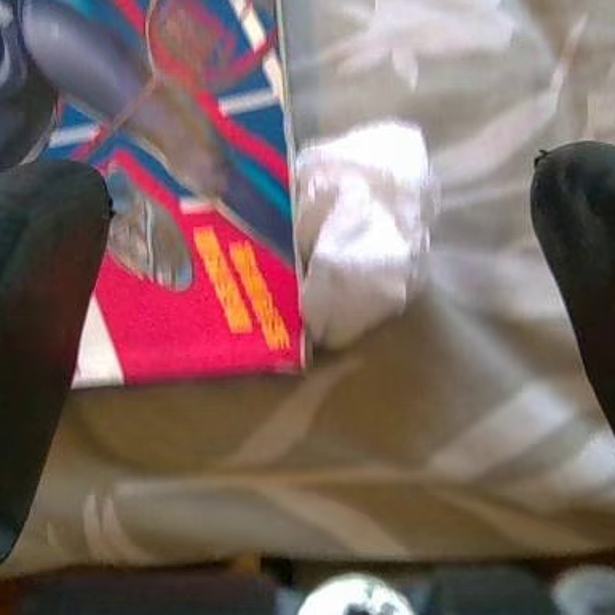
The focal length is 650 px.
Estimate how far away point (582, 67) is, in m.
0.160
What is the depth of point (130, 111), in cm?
16.6
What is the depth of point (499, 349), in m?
0.161
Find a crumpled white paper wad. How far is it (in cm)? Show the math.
Pixel: (357, 227)
Opposite edges: (364, 126), (364, 334)
Span in pixels = 334 - 126 = 208 px
True span ≈ 5.2 cm
Distance = focal length * true span / span in pixels = 650 * 5.2 / 208 = 16.2 cm
